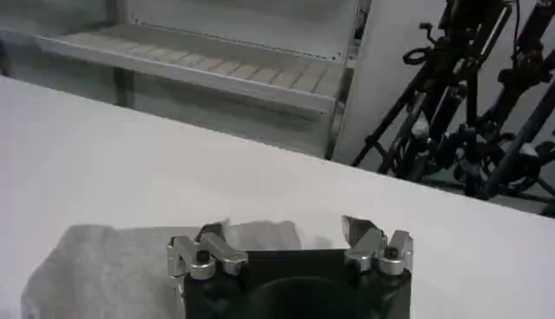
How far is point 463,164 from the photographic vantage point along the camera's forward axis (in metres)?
0.834

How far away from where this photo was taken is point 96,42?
34.79 inches

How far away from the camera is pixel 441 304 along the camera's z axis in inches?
8.01

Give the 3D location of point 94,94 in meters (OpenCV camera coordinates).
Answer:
(-0.742, -0.279, 1.136)

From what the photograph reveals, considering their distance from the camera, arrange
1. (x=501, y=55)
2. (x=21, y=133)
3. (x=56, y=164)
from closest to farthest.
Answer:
(x=56, y=164), (x=21, y=133), (x=501, y=55)

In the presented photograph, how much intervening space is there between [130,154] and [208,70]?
539mm

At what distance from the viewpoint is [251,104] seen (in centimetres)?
115.0

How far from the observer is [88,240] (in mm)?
211

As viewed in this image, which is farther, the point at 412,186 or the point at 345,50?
the point at 345,50

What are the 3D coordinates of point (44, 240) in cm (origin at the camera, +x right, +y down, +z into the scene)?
(-17.3, 5.5, 20.8)

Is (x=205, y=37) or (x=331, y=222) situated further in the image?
(x=205, y=37)

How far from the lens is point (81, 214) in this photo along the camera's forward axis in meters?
0.232

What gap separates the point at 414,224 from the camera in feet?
0.882

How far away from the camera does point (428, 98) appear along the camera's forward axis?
714mm

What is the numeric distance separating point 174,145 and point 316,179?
0.548 feet

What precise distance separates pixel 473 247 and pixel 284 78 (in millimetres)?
656

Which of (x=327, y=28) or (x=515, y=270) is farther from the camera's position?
(x=327, y=28)

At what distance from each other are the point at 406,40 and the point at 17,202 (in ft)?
3.587

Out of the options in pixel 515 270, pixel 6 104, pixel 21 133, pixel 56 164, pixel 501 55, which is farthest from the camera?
pixel 501 55

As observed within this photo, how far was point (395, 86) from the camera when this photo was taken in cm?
104.3

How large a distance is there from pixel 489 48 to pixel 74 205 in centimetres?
70.4

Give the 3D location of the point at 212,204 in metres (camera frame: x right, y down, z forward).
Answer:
(-0.061, 0.035, 0.260)

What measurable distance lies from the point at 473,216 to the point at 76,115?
47.6 cm
